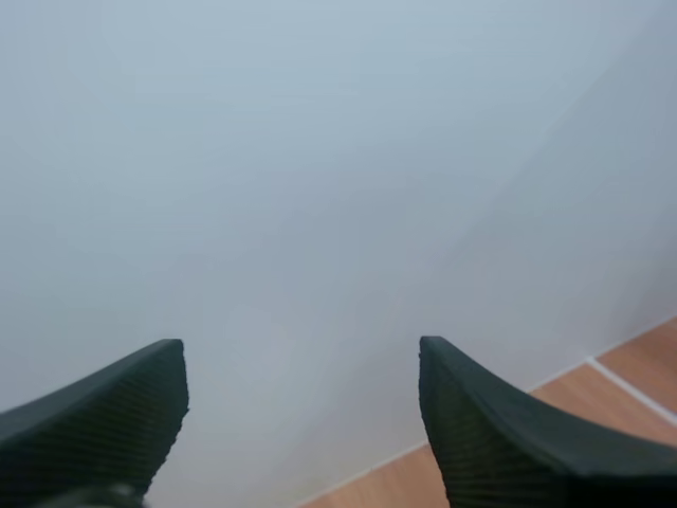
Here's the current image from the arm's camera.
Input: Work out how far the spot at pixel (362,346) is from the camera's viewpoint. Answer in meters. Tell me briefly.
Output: Relative to the camera, the spot at pixel (362,346) sits at a depth of 0.416 meters.
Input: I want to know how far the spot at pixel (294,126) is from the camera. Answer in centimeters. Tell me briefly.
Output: The estimated depth of the spot at pixel (294,126) from the camera is 29.2 centimeters.
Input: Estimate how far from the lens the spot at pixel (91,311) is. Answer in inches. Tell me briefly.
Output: From the viewpoint of this photo, the spot at pixel (91,311) is 11.7 inches away.
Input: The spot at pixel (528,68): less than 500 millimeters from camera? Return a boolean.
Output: true
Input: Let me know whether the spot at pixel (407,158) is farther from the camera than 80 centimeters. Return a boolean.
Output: false
